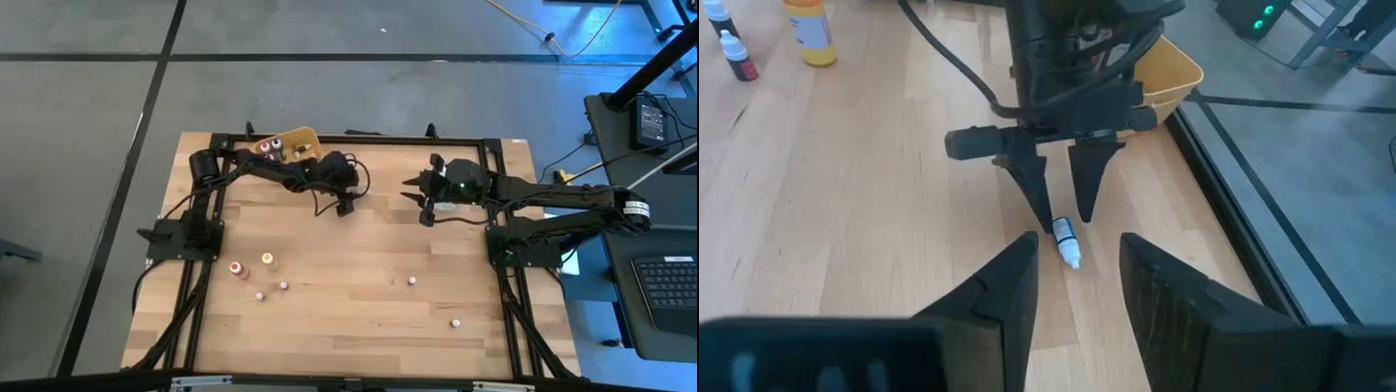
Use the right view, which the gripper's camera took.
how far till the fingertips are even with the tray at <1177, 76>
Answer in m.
0.383 m

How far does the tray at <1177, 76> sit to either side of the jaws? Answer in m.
0.157 m right

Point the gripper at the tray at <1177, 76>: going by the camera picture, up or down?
Up

